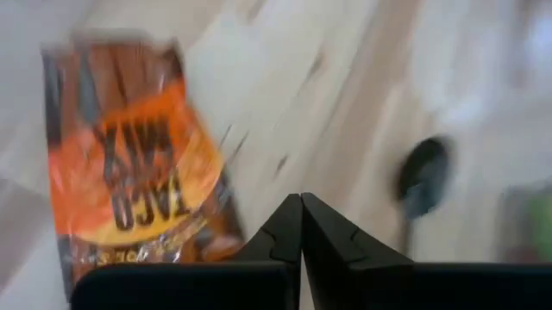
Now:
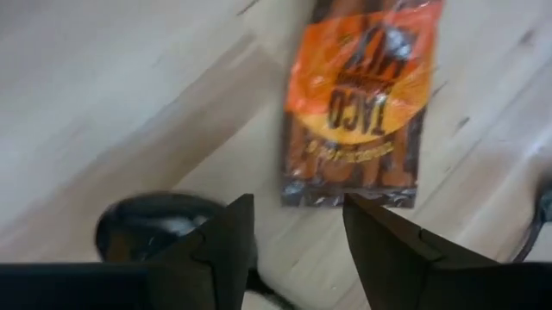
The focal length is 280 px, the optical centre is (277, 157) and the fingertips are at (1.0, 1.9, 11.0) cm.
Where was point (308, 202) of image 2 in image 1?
out of view
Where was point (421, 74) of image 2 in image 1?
[197, 146]
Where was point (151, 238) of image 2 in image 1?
out of view
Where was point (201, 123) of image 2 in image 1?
out of view
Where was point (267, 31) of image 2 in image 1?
[21, 169]
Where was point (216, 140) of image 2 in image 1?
out of view
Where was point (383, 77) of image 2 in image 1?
[157, 164]
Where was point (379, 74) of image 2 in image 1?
[151, 163]
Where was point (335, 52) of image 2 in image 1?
[89, 165]
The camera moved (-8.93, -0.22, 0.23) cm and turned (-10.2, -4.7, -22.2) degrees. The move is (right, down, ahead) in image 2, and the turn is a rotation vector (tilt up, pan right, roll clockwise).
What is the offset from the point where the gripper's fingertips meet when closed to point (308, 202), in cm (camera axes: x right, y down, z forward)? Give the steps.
Match in image 1: out of view, so can't triangulate
Depth by eye ≈ 13.3 cm
Right of the camera = (x - centre x) × depth / focal length = (308 - 277) × 13.3 / 280 = 1.5 cm
Down from the camera = (y - centre y) × depth / focal length = (202 - 157) × 13.3 / 280 = 2.1 cm
From the fingertips = (right, down, depth) - fingertips = (1.5, 2.1, 13.3) - (1.0, 1.9, 11.0) = (0.5, 0.2, 2.3) cm
If I closed now, would that point be between the fingertips? no
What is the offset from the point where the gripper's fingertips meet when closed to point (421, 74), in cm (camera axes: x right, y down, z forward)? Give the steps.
Match in image 1: (197, 146)
Lens distortion: small
Corrected for the turn = (197, 146) rotated by (10.2, 4.7, 22.2) degrees = (238, 71)
Parallax in x = 238 - 421 = -183 px
Pixels from centre = 238 - 277 = -39 px
Depth = (focal length × move right - pixels from centre × move ahead) / parallax = (280 × (-8.93) - (-39) × 0.23) / (-183) = (-2500.4 - (-8.97)) / (-183) = -2491.43 / (-183) = 13.6 cm
Right of the camera = (x - centre x) × depth / focal length = (421 - 277) × 13.6 / 280 = 7.0 cm
Down from the camera = (y - centre y) × depth / focal length = (74 - 157) × 13.6 / 280 = -4.0 cm
From the fingertips = (right, down, depth) - fingertips = (7.0, -4.0, 13.6) - (1.0, 1.9, 11.0) = (6.0, -5.9, 2.6) cm
If I closed now, would that point be between the fingertips? no
